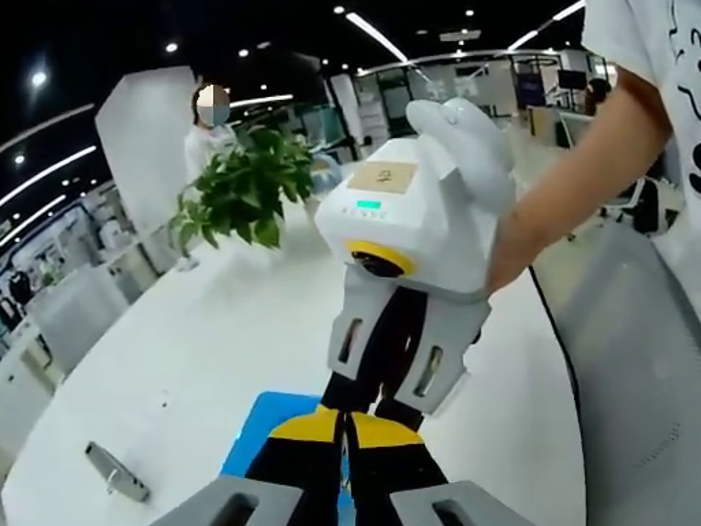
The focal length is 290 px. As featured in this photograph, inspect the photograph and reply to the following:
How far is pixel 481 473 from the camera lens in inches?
7.80

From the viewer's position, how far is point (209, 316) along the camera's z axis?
0.590 meters

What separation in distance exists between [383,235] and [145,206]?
3588 mm

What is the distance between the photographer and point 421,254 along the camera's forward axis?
96 millimetres

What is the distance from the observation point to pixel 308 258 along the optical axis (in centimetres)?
69.6

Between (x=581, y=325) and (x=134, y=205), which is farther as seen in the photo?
(x=134, y=205)

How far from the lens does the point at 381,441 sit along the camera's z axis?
82 mm

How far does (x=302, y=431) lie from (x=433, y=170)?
103mm

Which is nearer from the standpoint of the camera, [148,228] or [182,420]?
[182,420]

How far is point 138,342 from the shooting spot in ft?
1.877

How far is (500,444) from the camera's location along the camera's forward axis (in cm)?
21.7

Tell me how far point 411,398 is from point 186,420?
0.390 metres

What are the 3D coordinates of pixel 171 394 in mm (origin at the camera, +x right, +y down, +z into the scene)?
(-312, 226, 394)

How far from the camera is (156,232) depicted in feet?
8.698

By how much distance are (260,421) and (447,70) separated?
6.325 m

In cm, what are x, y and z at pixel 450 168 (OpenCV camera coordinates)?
(3.5, -3.3, 9.4)

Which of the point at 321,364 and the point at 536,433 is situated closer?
the point at 536,433

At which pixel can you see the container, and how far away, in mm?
(261, 421), 282 mm
